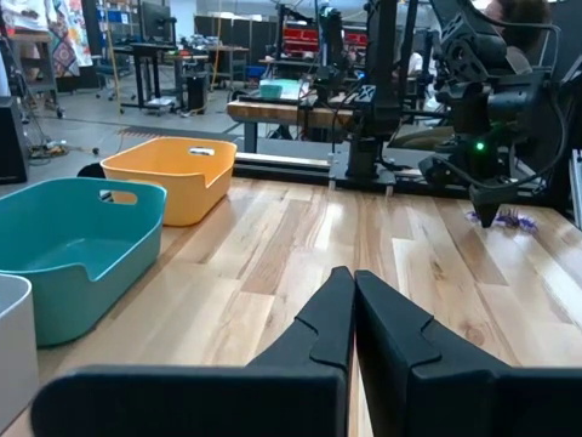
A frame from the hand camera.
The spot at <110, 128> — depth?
Roughly 4745mm
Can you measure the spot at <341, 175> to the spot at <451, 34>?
Roughly 308mm
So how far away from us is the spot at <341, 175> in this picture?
Roughly 742mm
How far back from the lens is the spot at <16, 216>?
Roughly 424mm
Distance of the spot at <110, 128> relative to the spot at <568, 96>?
Roughly 4923mm
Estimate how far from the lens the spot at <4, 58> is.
Roughly 3799mm
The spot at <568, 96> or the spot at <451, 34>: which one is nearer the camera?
The spot at <451, 34>
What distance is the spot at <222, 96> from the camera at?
Roughly 5689mm
